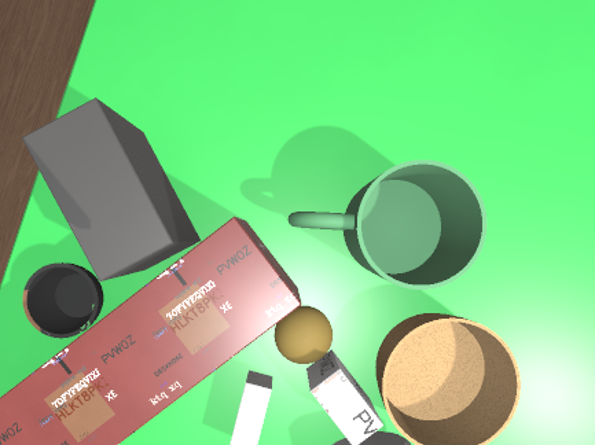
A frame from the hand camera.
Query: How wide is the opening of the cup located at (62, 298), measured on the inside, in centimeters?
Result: 4.8 cm.
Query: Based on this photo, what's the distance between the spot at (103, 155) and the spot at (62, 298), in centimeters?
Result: 15.9 cm.
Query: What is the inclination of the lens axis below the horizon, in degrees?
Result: 88°.
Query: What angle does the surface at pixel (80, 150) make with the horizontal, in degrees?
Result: 0°.
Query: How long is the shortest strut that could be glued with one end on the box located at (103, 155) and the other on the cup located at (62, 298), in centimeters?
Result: 2.8 cm.
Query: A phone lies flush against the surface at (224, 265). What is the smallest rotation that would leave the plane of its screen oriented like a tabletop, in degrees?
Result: 0°.
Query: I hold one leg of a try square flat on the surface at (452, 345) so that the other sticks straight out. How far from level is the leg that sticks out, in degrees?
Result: 90°.
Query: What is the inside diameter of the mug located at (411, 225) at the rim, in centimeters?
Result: 7.3 cm.
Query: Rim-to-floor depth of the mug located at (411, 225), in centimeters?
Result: 9.1 cm.
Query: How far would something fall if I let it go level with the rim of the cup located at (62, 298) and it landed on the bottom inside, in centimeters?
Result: 3.4 cm.
